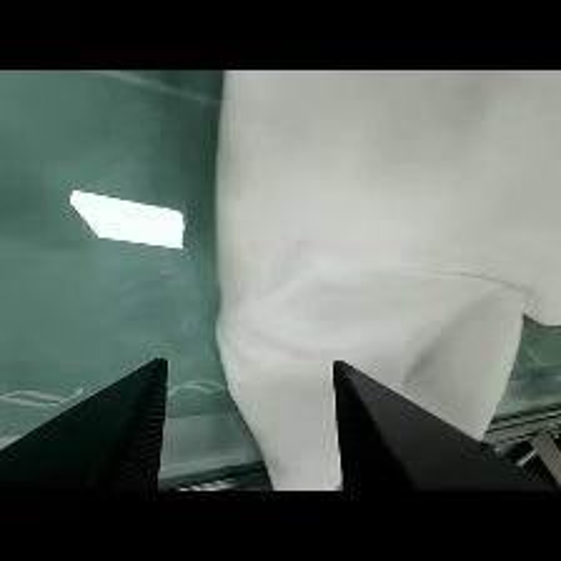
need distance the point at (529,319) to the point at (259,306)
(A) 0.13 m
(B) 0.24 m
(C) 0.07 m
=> (B)
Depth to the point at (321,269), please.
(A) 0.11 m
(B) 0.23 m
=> (B)
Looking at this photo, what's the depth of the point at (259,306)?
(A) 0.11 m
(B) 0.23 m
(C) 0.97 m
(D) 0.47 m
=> (B)
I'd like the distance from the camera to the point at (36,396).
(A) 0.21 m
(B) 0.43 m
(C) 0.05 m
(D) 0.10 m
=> (A)
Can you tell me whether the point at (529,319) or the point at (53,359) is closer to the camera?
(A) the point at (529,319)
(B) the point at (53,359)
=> (B)
